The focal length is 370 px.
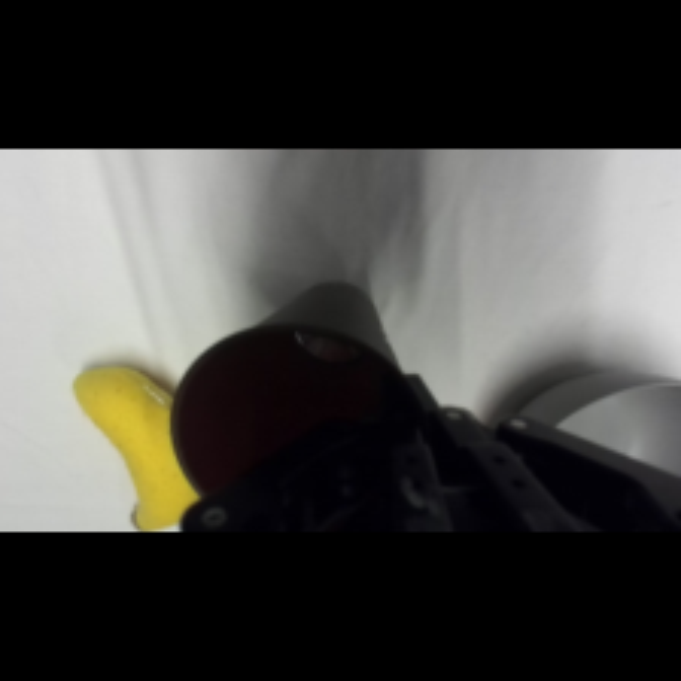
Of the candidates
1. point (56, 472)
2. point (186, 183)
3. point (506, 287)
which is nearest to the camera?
point (186, 183)

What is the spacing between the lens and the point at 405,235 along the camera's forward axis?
0.820 feet

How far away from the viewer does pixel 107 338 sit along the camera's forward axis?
26.3cm

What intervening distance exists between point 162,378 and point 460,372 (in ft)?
0.740

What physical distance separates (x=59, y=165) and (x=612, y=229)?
1.201 ft

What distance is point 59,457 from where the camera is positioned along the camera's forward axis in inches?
11.50

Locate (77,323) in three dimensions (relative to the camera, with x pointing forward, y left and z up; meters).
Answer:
(0.259, 0.186, 0.015)

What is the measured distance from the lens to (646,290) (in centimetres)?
27.0

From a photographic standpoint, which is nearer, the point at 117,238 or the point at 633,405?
the point at 117,238

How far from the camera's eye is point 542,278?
264 mm

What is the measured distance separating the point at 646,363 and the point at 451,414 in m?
0.267

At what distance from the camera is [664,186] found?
0.248 m

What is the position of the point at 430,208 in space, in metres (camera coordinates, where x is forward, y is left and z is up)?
(0.246, -0.059, 0.092)

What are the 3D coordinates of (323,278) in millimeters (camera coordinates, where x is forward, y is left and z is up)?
(256, 13, 47)

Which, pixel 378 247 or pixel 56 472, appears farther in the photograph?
pixel 56 472

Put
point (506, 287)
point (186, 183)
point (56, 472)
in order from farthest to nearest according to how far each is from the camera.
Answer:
point (56, 472), point (506, 287), point (186, 183)

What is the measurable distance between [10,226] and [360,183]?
228 millimetres

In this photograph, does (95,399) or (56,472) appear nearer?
(95,399)

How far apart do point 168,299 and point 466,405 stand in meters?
0.237

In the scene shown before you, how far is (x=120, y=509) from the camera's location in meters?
0.310

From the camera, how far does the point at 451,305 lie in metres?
0.267

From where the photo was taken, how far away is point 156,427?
0.245 meters

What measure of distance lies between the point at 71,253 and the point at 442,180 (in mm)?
250
